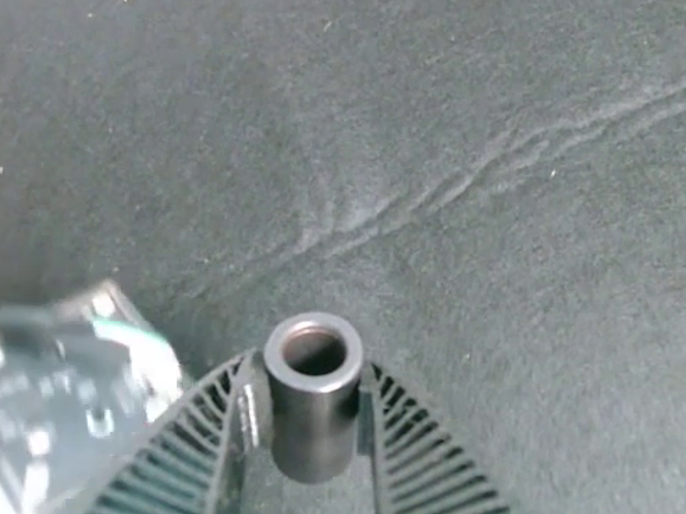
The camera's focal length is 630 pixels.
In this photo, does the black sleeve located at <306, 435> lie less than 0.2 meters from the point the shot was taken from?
yes
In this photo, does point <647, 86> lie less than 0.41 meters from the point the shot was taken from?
yes
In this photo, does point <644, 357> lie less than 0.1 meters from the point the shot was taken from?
no
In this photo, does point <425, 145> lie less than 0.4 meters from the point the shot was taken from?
yes
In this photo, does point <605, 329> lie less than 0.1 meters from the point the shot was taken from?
no
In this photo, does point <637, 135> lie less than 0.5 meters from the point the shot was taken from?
yes
